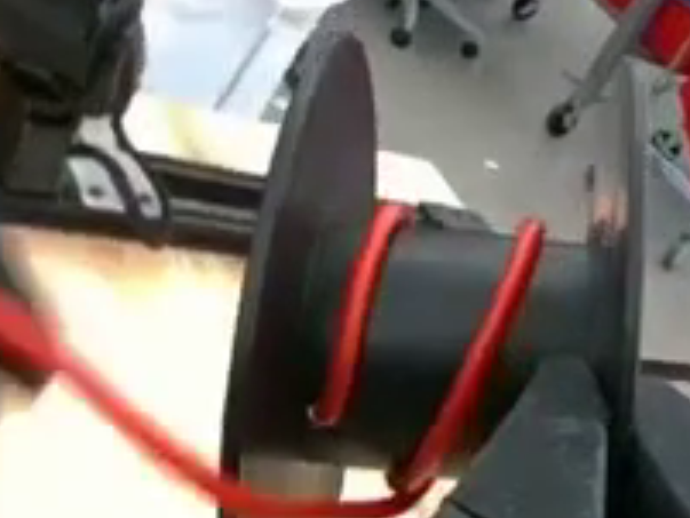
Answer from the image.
> i need the depth for the dark spool at (x=396, y=344)
No need to be exact.
Roughly 121 millimeters.
> How far from the dark spool at (x=396, y=344) is pixel (x=684, y=46)? No need to be exact.
Looks like 3501 millimeters.
> How far does the camera sit from pixel (x=87, y=447)? No need to be exact.
Close to 541 millimeters.
> Tell me the distance from the viewpoint to pixel (x=674, y=1). No need to be exact.
The camera is 3455 millimeters from pixel (x=674, y=1).
> Please tell me the depth of pixel (x=42, y=118) as seen from the camera. No need to be exact.
About 650 millimeters.
> Looking at this photo, what's the depth of pixel (x=458, y=289)? No need to be exact.
121 millimeters from the camera.
> What's the depth to pixel (x=684, y=46)? No need to be exact.
Close to 3383 millimeters.
> In this image, is pixel (x=169, y=392) over 1000 millimeters away from the camera? True or false?
False.
